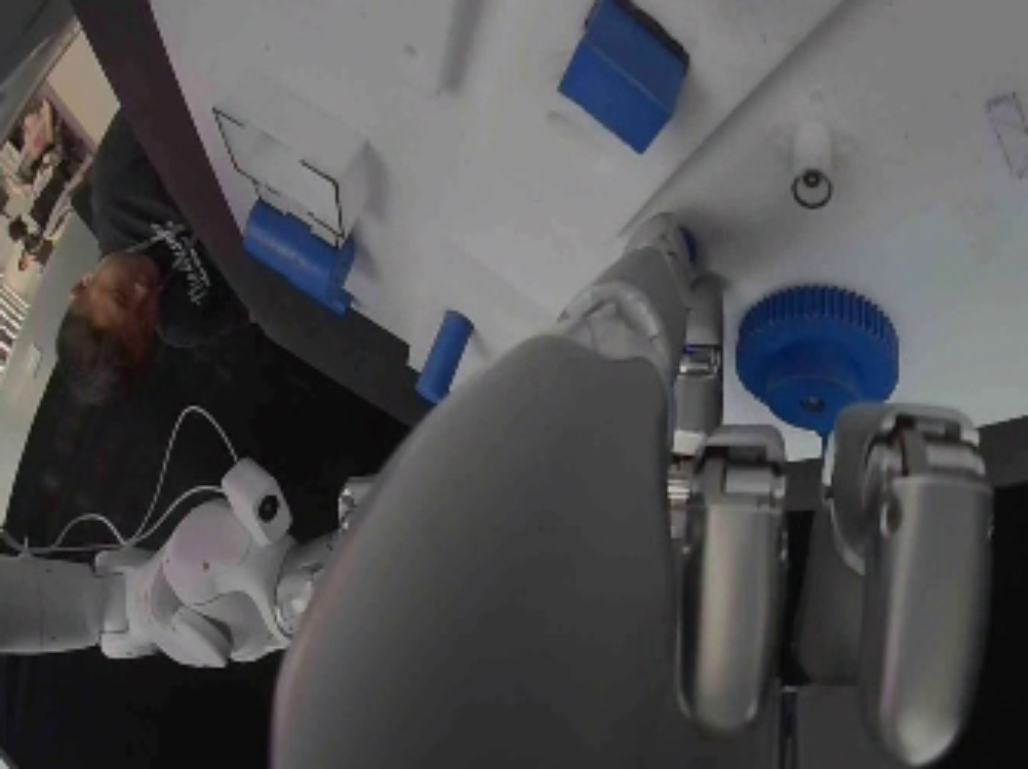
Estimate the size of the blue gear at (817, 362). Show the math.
Physical size ≈ 4.6 cm
Opposite edges: (817, 287), (817, 432)
Size in pixels = 432 − 287 = 145 px
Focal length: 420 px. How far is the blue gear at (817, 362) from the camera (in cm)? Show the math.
Depth = focal length × physical size ÷ size in pixels = 420 × 4.6 ÷ 145 = 13.3 cm
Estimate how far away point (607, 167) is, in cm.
11.0
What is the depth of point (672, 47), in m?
0.075
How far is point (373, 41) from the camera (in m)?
0.103
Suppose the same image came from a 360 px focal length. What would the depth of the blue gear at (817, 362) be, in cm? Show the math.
Depth = focal length × physical size ÷ size in pixels = 360 × 4.6 ÷ 145 = 11.4 cm
